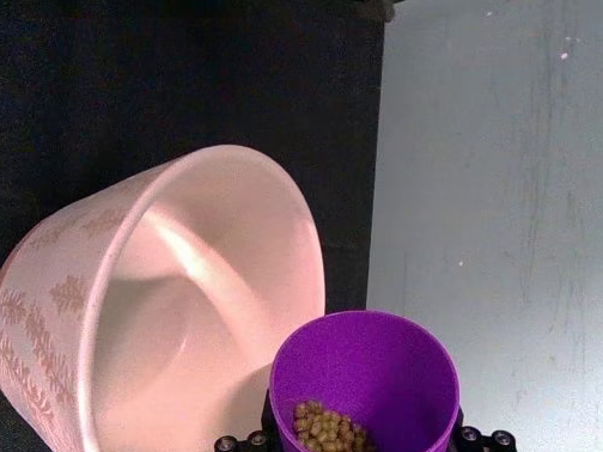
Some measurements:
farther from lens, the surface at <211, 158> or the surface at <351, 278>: surface at <351, 278>
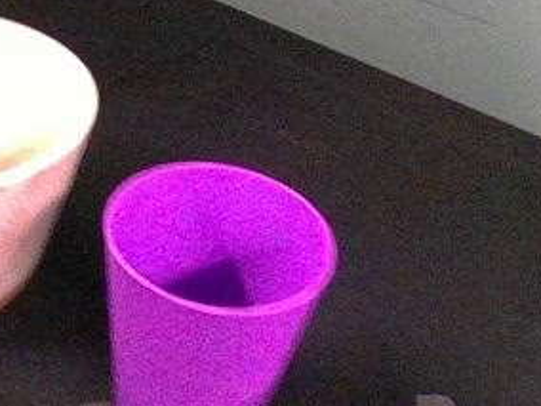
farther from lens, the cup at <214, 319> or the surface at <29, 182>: surface at <29, 182>
